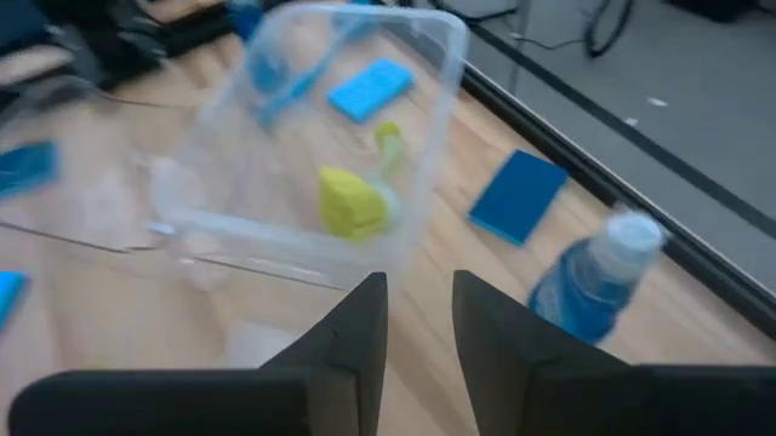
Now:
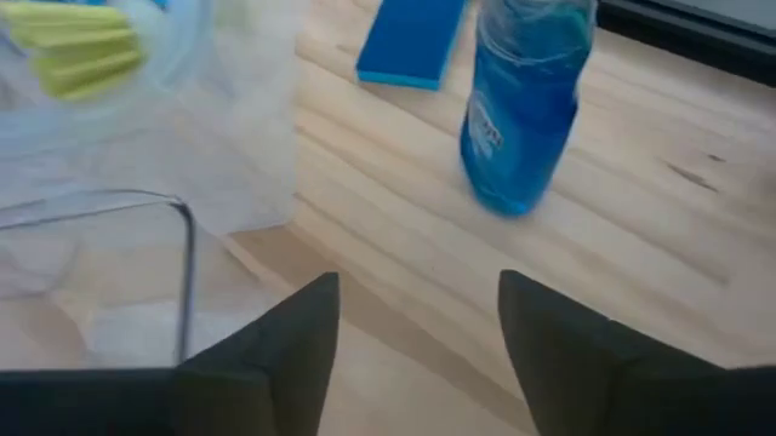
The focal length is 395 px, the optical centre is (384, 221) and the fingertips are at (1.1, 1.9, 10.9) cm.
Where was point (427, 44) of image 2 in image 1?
[524, 213]
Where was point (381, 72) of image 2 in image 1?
[485, 222]
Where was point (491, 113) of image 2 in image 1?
[560, 306]
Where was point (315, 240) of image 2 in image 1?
[411, 336]
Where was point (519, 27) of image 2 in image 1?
[595, 280]
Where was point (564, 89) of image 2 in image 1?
[610, 317]
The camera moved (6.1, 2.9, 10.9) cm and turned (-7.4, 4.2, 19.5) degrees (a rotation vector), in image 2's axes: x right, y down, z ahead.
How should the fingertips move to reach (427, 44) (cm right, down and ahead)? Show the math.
In image 1: (524, 213)
Lens distortion: small
With the camera's turn undone = (524, 213) rotated by (7.4, -4.2, -19.5) degrees = (476, 122)
Shift in y = 122 − 44 = 78 px
Pixels from centre = 122 − 221 = -99 px
Depth = (focal length × move down − pixels from centre × move ahead) / shift = (395 × 2.9 − (-99) × 10.9) / 78 = (1145.5 − (-1079.1)) / 78 = 2224.6 / 78 = 28.5 cm
Right of the camera = (x − centre x) × depth / focal length = (427 − 384) × 28.5 / 395 = 3.1 cm
Down from the camera = (y − centre y) × depth / focal length = (44 − 221) × 28.5 / 395 = -12.8 cm
Offset = (right, down, depth) − fingertips = (3.1, -12.8, 28.5) − (1.1, 1.9, 10.9) = (2.0, -14.7, 17.6) cm
Between the fingers? no
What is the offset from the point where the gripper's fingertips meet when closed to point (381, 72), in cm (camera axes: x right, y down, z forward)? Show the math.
In image 1: (485, 222)
Lens distortion: small
With the camera's turn undone = (485, 222) rotated by (7.4, -4.2, -19.5) degrees = (442, 143)
Shift in y = 143 − 72 = 71 px
Pixels from centre = 143 − 221 = -78 px
Depth = (focal length × move down − pixels from centre × move ahead) / shift = (395 × 2.9 − (-78) × 10.9) / 71 = (1145.5 − (-850.2)) / 71 = 1995.7 / 71 = 28.1 cm
Right of the camera = (x − centre x) × depth / focal length = (381 − 384) × 28.1 / 395 = -0.2 cm
Down from the camera = (y − centre y) × depth / focal length = (72 − 221) × 28.1 / 395 = -10.6 cm
Offset = (right, down, depth) − fingertips = (-0.2, -10.6, 28.1) − (1.1, 1.9, 10.9) = (-1.3, -12.5, 17.2) cm
Between the fingers? no
